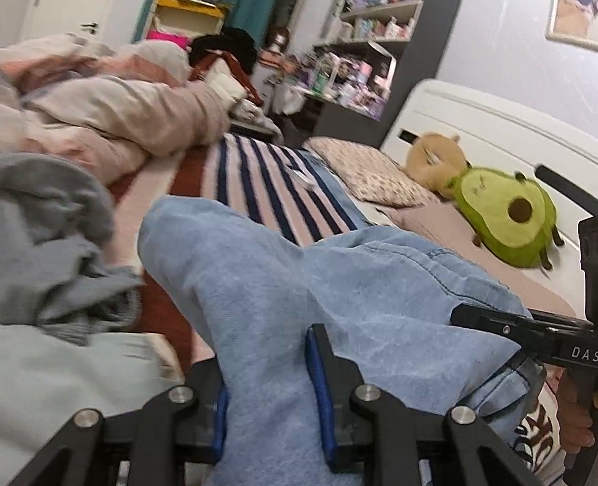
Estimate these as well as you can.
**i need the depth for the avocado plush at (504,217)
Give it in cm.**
80.2 centimeters

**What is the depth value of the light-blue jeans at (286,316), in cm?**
10.3 centimeters

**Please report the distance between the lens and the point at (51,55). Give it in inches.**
15.5 inches

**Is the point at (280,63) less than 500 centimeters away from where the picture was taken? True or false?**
true

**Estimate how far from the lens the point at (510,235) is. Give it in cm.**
78.1 centimeters

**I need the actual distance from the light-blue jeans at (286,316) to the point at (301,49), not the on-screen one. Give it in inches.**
127.0 inches

